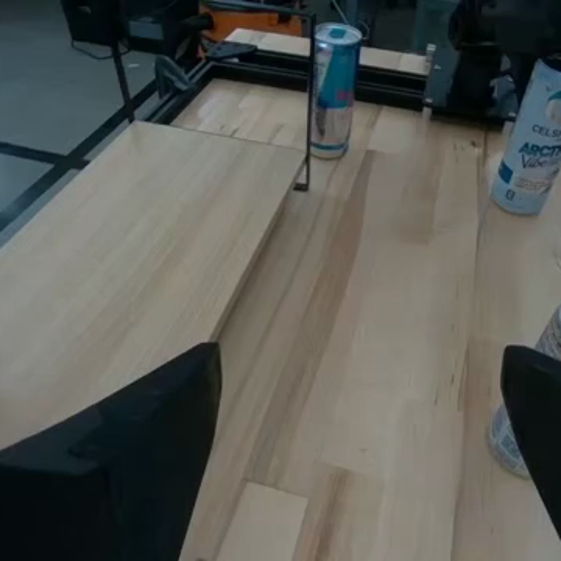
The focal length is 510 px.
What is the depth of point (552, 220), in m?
0.544
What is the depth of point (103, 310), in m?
0.367
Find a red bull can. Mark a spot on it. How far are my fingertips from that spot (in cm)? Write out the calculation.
Where the fingertips would meet: at (376, 374), depth ~ 11.0 cm
Red bull can: at (337, 38), depth ~ 51.7 cm
Ahead = object depth - fingertip depth = 51.7 - 11.0 = 40.7 cm
Right of the fingertips ~ -0.3 cm
Down from the fingertips ~ -27.4 cm
Total distance = sqrt(ahead**2 + right**2 + down**2) = sqrt(40.7**2 + (-0.3)**2 + (-27.4)**2) = 49.1 cm
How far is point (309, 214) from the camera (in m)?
0.529
